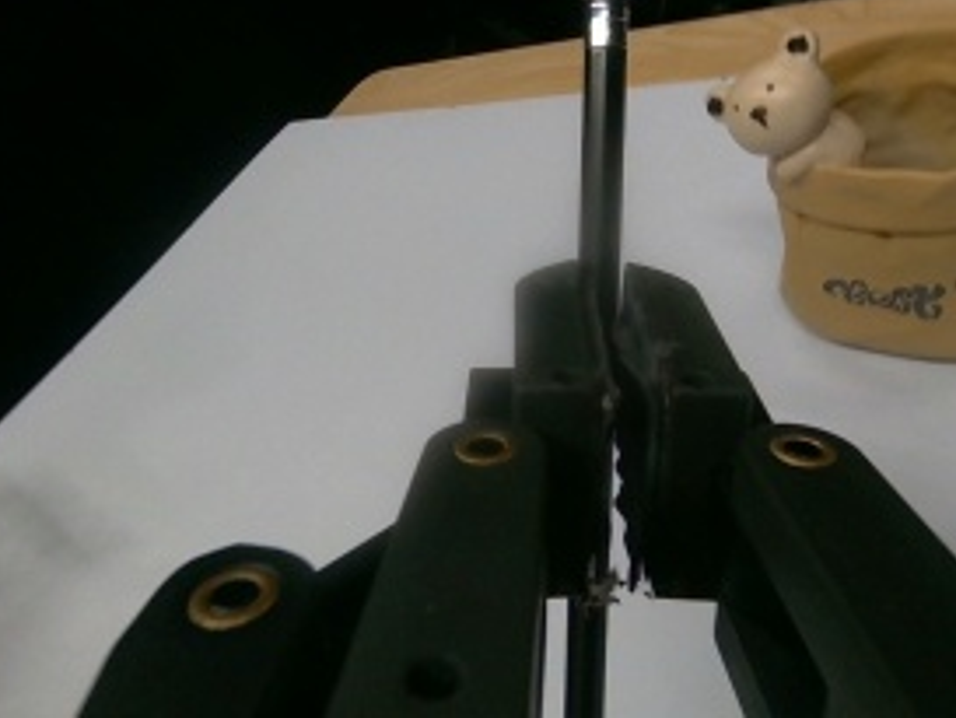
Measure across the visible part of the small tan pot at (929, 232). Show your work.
Physical span ~ 9.5 cm
Edge pixels: (931, 33), (931, 359)
Apparent span = 359 - 33 = 326 px
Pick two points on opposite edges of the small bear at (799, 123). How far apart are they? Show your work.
Physical span ~ 3.2 cm
Edge pixels: (756, 65), (829, 163)
Apparent span = sqrt((829 - 756)**2 + (163 - 65)**2) = 122 px
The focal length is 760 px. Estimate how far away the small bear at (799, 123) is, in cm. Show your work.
Depth = focal length * physical span / apparent span = 760 * 3.2 / 122 = 19.9 cm
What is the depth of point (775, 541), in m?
0.065
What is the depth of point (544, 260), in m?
0.357
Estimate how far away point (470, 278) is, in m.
0.373
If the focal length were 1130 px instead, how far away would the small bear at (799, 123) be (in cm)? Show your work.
Depth = focal length * physical span / apparent span = 1130 * 3.2 / 122 = 29.6 cm
